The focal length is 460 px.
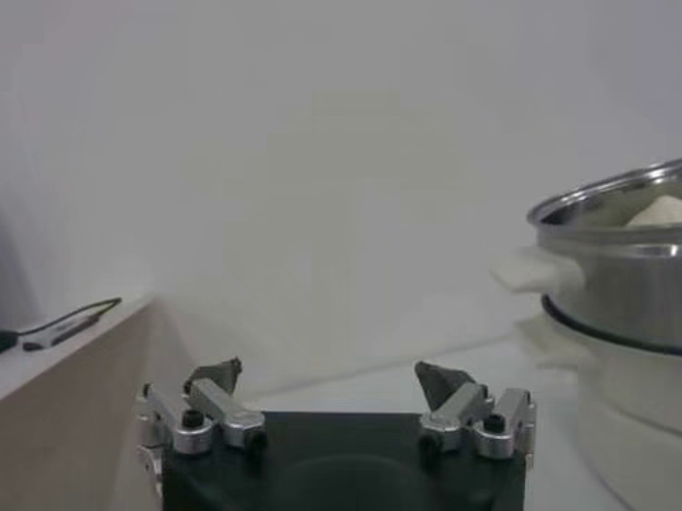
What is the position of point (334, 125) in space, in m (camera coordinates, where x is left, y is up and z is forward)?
(0.011, 0.184, 0.649)

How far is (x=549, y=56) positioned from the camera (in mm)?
619

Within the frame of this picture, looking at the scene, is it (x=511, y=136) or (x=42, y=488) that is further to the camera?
(x=42, y=488)

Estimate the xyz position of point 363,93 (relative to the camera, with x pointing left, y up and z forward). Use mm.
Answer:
(-30, 225, 640)

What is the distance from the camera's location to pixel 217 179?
2.196 feet

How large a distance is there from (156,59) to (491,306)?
604mm

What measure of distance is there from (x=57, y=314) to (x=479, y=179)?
2.264 feet

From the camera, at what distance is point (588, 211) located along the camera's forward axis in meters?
0.431

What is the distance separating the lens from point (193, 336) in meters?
0.710

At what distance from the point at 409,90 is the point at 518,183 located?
200 mm

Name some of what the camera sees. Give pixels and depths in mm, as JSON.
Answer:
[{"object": "steamer", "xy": [659, 249], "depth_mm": 262}]

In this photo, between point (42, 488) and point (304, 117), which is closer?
point (304, 117)

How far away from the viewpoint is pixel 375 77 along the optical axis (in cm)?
63.5

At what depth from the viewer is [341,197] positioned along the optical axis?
0.665 meters

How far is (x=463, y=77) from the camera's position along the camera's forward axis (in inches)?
24.79

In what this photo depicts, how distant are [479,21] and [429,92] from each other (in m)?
0.108

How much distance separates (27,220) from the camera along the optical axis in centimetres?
69.5

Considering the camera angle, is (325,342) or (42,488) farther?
(42,488)
